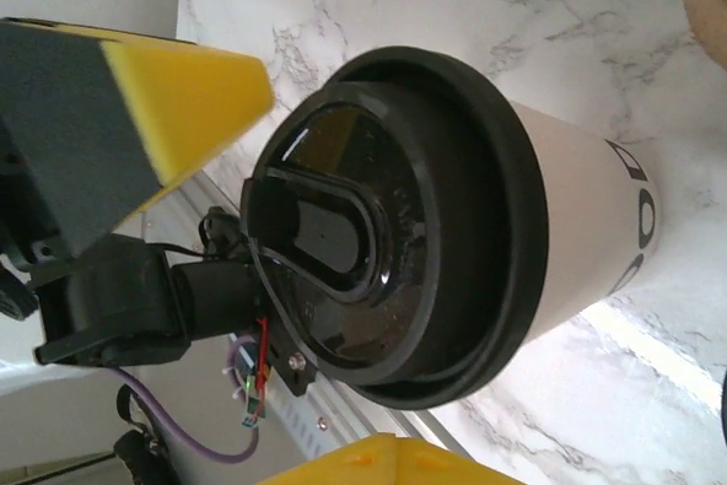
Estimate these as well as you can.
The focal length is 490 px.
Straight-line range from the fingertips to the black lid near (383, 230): 47 millimetres.
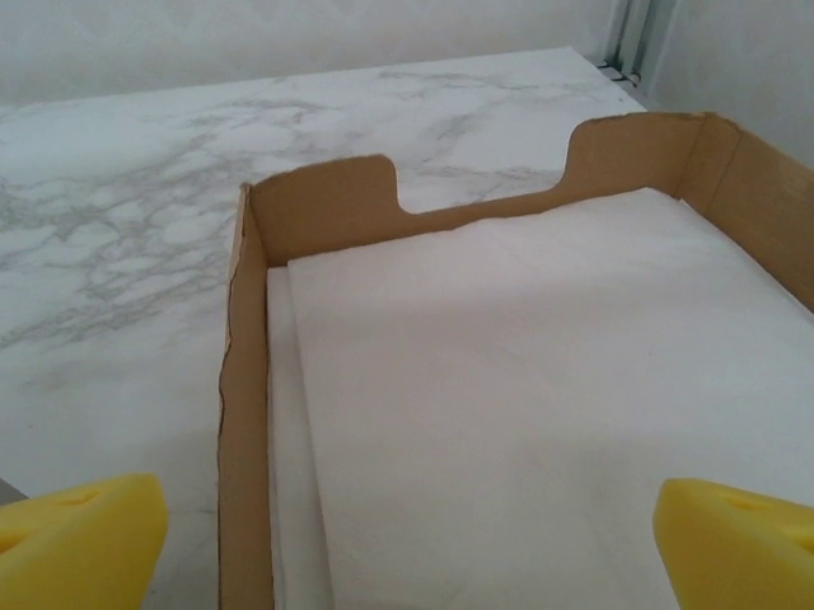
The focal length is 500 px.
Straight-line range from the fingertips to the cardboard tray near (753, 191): 204 millimetres.
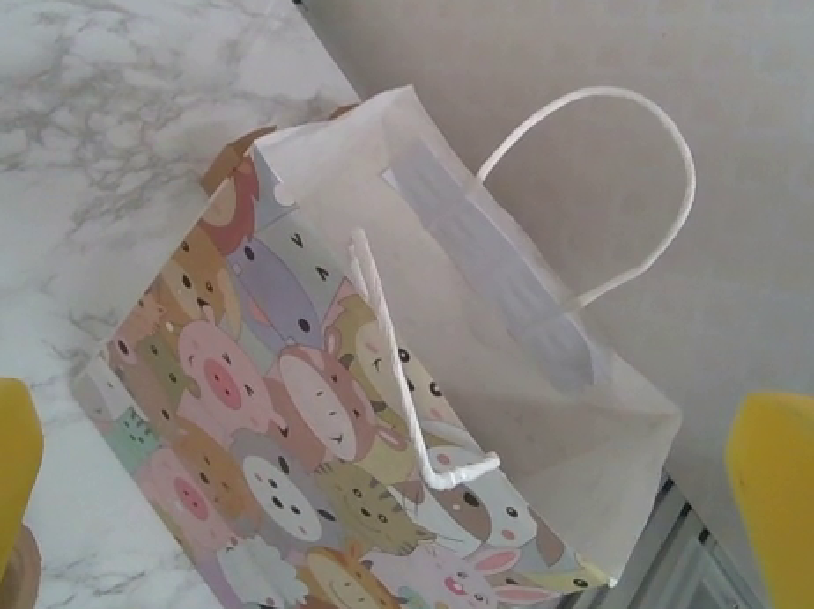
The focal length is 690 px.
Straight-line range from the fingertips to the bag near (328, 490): 230 millimetres.
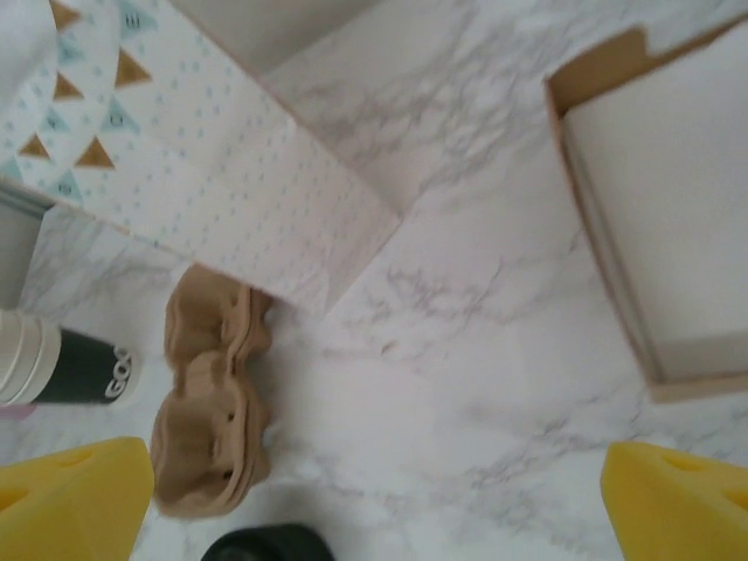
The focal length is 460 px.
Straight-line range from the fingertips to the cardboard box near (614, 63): 308 millimetres.
